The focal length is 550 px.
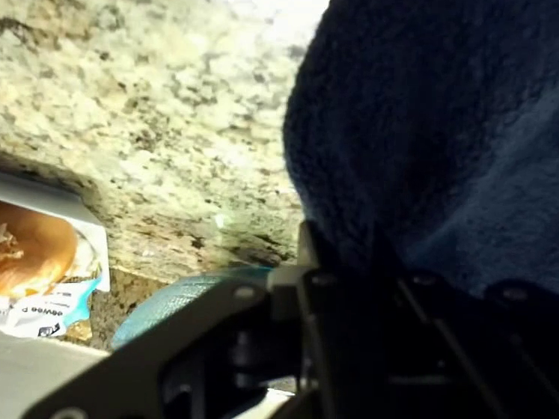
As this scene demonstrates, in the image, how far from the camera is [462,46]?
5.65 inches

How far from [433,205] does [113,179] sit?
0.294m

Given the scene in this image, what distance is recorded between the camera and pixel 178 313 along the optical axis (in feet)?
0.369

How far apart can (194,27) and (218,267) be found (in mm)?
331

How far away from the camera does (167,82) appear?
281 millimetres

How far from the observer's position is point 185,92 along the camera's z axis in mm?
287

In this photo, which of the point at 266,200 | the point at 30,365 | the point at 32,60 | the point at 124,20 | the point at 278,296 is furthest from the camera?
the point at 30,365

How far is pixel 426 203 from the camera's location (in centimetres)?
15.5

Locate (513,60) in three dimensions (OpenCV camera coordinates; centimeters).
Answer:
(6.0, -3.8, 14.5)

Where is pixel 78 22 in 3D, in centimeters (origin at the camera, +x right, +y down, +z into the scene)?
(-9.4, -8.7, 25.2)

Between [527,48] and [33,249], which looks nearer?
[527,48]

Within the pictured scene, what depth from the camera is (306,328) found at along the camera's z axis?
0.103 metres

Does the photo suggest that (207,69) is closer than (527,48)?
No

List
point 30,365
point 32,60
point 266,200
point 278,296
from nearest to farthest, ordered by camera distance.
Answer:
1. point 278,296
2. point 32,60
3. point 266,200
4. point 30,365

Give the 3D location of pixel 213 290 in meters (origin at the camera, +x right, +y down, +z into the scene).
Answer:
(-0.015, 0.018, 0.120)

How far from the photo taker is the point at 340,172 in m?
0.142

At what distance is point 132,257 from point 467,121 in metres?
0.468

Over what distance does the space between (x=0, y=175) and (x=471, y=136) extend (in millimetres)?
377

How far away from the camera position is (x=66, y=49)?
27.0 centimetres

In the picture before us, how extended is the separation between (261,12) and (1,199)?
27.2cm

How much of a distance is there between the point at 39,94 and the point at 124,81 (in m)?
0.064

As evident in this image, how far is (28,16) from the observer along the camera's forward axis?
255mm
